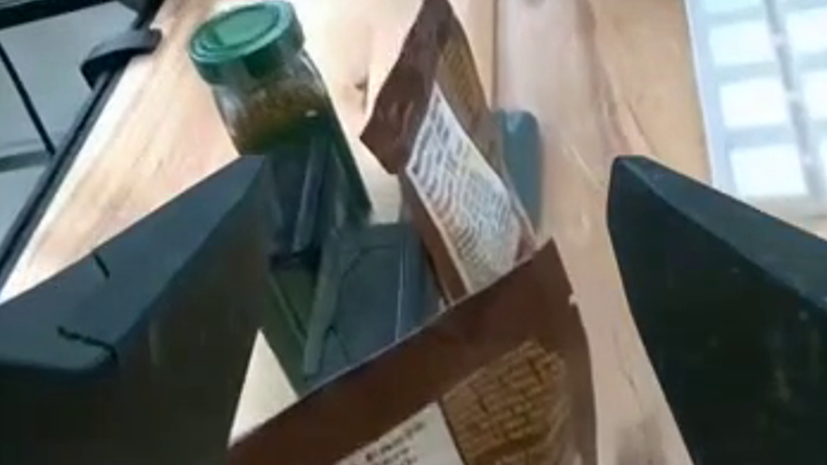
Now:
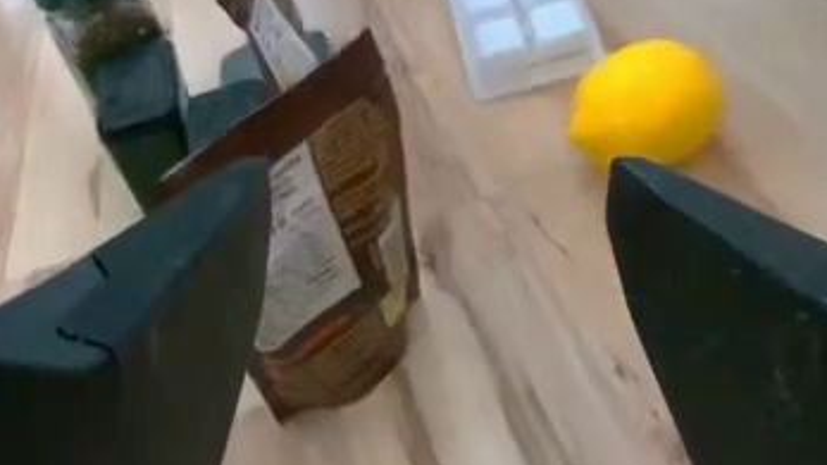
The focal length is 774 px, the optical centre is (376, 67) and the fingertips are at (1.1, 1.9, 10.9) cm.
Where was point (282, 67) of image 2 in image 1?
[448, 218]
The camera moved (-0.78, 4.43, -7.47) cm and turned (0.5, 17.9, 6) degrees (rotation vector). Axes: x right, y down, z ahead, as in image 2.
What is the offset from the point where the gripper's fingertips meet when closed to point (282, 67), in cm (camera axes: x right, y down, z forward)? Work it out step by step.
Same point in image 1: (448, 218)
Lens distortion: small
With the camera's turn undone = (448, 218) rotated by (-0.5, -17.9, -6) degrees = (220, 232)
Disparity in y = 232 − 67 = 165 px
Pixels from centre = 232 − 67 = 165 px
Depth = (focal length × move down − pixels from centre × move ahead) ÷ disparity = (774 × 4.43 − 165 × (-7.47)) ÷ 165 = (3428.82 − (-1232.55)) ÷ 165 = 4661.37 ÷ 165 = 28.3 cm
Right of the camera = (x − centre x) × depth ÷ focal length = (282 − 376) × 28.3 ÷ 774 = -3.4 cm
Down from the camera = (y − centre y) × depth ÷ focal length = (67 − 67) × 28.3 ÷ 774 = 0.0 cm
Offset = (right, down, depth) − fingertips = (-3.4, 0.0, 28.3) − (1.1, 1.9, 10.9) = (-4.5, -1.9, 17.4) cm
Would the fingertips close on that exact spot? no
